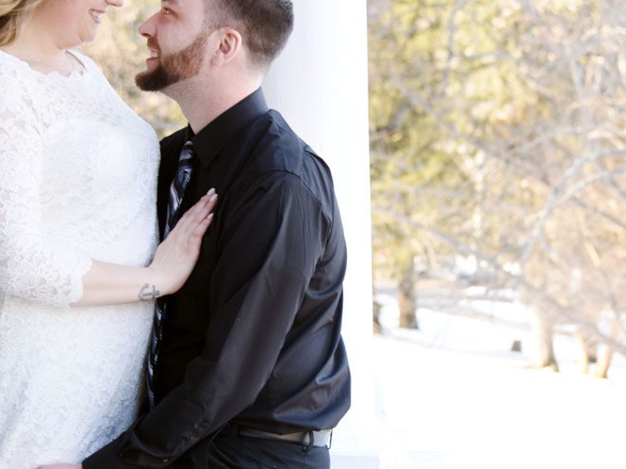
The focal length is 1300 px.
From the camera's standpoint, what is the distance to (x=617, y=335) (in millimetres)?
16735

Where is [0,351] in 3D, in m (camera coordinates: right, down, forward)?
(-0.47, 0.18, 2.04)

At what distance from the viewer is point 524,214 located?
16.0 m

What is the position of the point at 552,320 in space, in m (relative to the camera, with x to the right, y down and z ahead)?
(3.09, 1.12, 16.67)

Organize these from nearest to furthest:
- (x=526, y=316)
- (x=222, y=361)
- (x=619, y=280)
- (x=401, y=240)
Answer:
(x=222, y=361), (x=619, y=280), (x=401, y=240), (x=526, y=316)

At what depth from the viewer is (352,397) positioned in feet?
8.75

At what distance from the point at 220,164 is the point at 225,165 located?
16mm

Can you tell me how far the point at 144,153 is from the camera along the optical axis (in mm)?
2170

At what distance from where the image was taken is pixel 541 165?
17133 millimetres

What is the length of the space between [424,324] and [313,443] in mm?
25445

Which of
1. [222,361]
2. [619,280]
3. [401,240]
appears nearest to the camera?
[222,361]

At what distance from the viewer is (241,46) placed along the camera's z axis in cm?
210

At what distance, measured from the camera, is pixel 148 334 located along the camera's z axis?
216 centimetres

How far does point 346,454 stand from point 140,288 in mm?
835

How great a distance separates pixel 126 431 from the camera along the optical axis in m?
2.06

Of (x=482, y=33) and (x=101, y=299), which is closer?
(x=101, y=299)

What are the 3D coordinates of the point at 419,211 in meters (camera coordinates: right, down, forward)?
(1.48, -0.32, 18.16)

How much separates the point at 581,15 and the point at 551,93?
136cm

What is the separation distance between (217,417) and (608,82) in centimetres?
1371

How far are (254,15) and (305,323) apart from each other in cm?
50

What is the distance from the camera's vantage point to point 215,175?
6.95 feet
